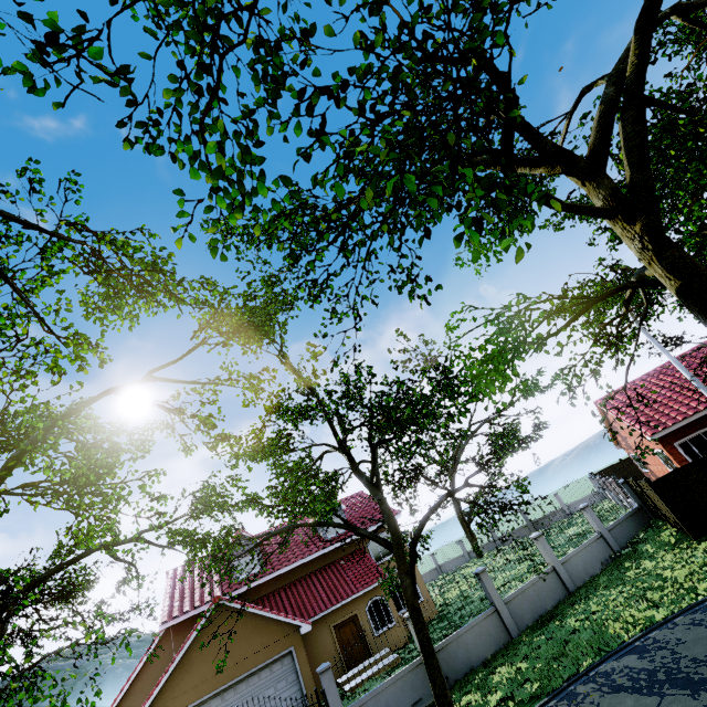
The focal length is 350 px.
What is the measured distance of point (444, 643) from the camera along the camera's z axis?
13.5 metres

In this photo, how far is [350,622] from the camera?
782 inches

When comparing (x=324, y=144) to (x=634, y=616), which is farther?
(x=634, y=616)

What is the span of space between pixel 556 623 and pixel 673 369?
63.0 feet

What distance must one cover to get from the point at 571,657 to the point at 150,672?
20113 mm

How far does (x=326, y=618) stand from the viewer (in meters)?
19.6

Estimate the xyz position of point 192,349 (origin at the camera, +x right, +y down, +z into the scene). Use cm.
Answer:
(-550, -13, 1209)

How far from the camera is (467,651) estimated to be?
1350 cm

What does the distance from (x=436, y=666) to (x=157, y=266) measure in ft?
46.1

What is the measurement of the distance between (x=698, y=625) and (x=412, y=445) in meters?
8.74

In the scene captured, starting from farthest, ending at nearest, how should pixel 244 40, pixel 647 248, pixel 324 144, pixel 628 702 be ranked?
pixel 628 702 → pixel 647 248 → pixel 244 40 → pixel 324 144

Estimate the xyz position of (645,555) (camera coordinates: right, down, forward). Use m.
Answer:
(12.82, 8.84, 15.51)

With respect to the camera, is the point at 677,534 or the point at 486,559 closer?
the point at 677,534

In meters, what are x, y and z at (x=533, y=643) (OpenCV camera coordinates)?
(6.35, 10.26, 12.51)

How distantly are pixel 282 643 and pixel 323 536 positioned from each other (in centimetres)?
858

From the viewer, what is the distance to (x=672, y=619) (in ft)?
33.4

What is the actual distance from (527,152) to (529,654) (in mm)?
15384

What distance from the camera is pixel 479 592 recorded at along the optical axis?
22547 mm

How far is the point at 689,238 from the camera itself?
718 cm

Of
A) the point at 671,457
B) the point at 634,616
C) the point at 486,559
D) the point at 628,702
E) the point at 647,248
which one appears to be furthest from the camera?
the point at 486,559

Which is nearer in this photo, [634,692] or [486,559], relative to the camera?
[634,692]

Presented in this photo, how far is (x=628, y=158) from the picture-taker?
15.3 ft

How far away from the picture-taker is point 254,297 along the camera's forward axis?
42.7 feet
